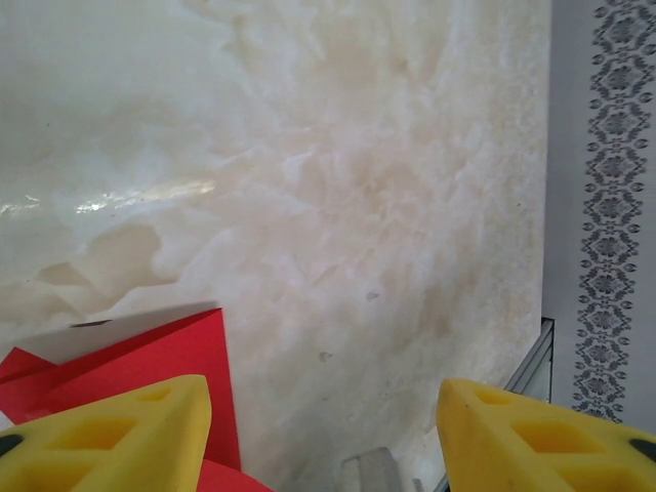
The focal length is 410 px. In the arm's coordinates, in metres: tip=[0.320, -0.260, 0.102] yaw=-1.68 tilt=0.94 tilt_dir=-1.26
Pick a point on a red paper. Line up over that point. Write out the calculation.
Red paper: pixel (195, 349)
Spot straight below the gripper: (142, 324)
Error right in the picture ≈ 0.021 m
Error up in the picture ≈ -0.015 m
Picture right, in the arm's axes = (cos(yaw), sin(yaw)) = (cos(-1.68), sin(-1.68)) = (-0.109, -0.994)
Picture up, in the arm's axes = (-sin(yaw), cos(yaw)) = (0.994, -0.109)
Move = error right · picture right + error up · picture up = 0.021 · (-0.109, -0.994) + (-0.015) · (0.994, -0.109) = (-0.017, -0.019) m
Goal = tip + move = (0.320, -0.260) + (-0.017, -0.019) = (0.303, -0.279) m
Distance to move = √((-0.017)² + (-0.019)²) = 0.025 m
Lined up to begin with (within 0.02 m)? 0.025 ≥ 0.02, so no
